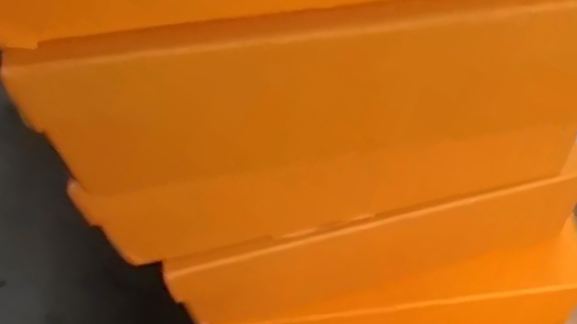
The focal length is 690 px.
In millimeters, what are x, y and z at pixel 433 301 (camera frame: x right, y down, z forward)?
(115, 110, 522)

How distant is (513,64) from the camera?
319mm

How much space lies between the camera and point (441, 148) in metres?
0.381

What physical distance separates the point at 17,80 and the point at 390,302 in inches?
12.78

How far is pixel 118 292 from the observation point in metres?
1.337

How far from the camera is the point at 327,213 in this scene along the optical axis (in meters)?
0.435

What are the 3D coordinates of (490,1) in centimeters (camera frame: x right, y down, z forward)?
(8.9, -7.0, 29.5)

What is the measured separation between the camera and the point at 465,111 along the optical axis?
1.135 feet

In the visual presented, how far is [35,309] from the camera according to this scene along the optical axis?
154.2 centimetres

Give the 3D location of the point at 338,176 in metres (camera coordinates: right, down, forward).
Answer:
(0.032, 0.009, 0.410)

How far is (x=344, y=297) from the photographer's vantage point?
20.27 inches

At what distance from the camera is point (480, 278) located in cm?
51.3

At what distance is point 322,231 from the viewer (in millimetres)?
448
